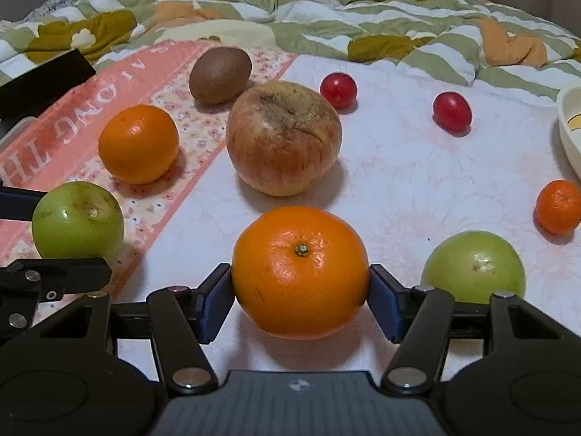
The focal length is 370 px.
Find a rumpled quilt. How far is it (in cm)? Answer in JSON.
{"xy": [292, 4], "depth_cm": 89.3}
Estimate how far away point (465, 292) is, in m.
0.141
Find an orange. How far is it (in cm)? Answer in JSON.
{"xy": [300, 269], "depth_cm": 12.1}
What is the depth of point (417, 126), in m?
0.286
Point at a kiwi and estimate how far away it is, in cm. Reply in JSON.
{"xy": [220, 73], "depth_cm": 29.7}
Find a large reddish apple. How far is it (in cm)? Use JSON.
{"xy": [284, 140], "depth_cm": 19.6}
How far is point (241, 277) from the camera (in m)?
0.127
